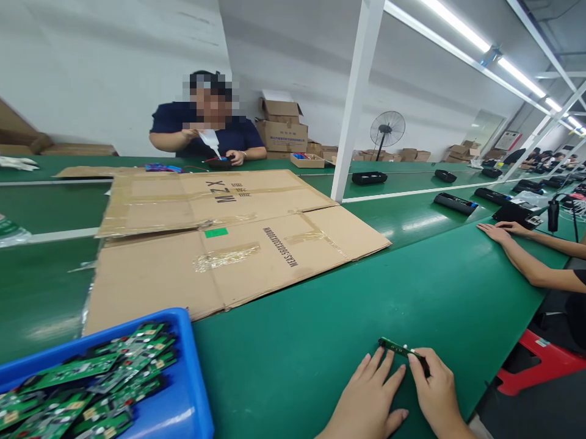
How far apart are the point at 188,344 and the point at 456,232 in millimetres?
923

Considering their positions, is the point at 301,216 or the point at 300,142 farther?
the point at 300,142

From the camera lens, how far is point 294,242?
2.034ft

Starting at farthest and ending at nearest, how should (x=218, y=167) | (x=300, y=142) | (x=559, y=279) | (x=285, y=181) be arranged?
(x=300, y=142)
(x=218, y=167)
(x=285, y=181)
(x=559, y=279)

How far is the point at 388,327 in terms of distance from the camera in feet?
1.171

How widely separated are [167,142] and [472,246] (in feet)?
5.062

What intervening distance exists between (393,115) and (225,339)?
369.4 centimetres

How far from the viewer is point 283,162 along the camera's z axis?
4.630ft

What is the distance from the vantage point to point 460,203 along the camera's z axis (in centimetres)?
85.2

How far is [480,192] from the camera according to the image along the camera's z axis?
1.087m

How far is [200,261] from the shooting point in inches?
23.16

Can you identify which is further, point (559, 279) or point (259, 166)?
point (259, 166)

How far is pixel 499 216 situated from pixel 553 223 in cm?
23.2

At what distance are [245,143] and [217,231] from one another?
1.010 m

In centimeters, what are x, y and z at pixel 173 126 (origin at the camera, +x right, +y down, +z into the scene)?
(-55.2, -62.1, 127.3)

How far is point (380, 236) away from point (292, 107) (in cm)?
282.4

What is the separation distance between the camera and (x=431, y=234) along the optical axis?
0.674m

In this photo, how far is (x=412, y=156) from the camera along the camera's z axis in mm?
4073

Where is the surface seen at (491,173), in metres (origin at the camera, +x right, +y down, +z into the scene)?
(2.204, -0.723, 1.590)

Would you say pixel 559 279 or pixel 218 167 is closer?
pixel 559 279

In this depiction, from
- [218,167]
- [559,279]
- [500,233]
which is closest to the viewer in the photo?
[559,279]

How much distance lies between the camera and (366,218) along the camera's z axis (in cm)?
74.2

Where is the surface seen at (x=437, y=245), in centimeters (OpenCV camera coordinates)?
(52.0, 13.3, 59.5)
